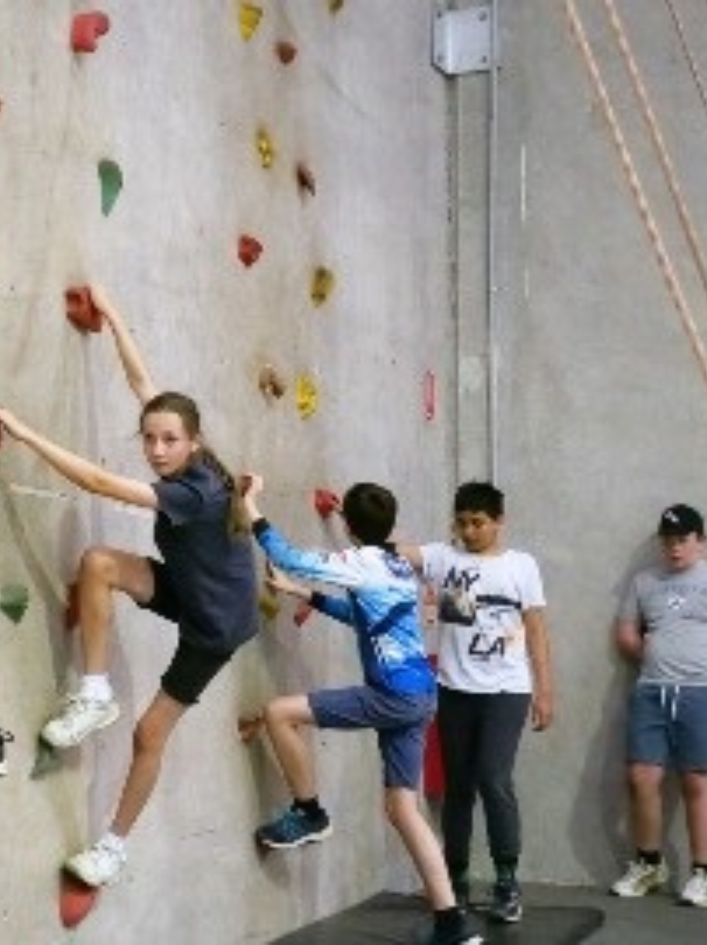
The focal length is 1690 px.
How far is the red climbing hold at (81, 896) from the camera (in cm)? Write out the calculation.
Endpoints: (66, 871), (67, 929)
True size ≈ 12.1 cm
Size in the image = √((67 - 66)² + (929 - 871)²) = 58 px
Distance = focal length × true size / size in the image = 1690 × 12.1 / 58 = 352.6 cm
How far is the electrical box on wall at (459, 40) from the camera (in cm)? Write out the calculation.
Endpoints: (463, 6), (463, 75)
True size ≈ 23.9 cm
Size in the image = 75 - 6 = 69 px
Distance = focal length × true size / size in the image = 1690 × 23.9 / 69 = 585.4 cm
